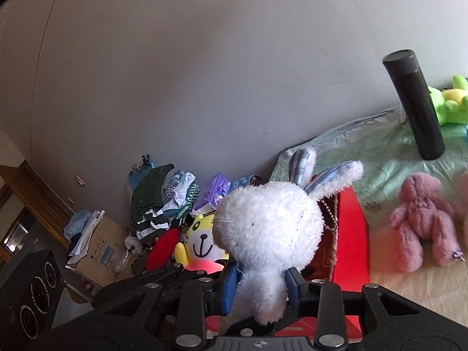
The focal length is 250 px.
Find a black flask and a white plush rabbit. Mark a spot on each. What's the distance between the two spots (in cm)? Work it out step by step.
Black flask: at (414, 105), depth ≈ 32.5 cm
White plush rabbit: at (267, 223), depth ≈ 12.7 cm
Offset across the image ≈ 31.2 cm
Depth offset = 32.5 - 12.7 = 19.8 cm
Straight-line distance = √(offset across the image² + depth offset²) = √(31.2² + 19.8²) = 37.0 cm
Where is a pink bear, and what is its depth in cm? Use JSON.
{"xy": [422, 218], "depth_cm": 28.0}
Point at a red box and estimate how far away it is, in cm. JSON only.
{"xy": [352, 233], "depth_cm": 28.3}
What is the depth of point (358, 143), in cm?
55.6
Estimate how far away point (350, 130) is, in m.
0.607
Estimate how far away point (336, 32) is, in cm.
47.3
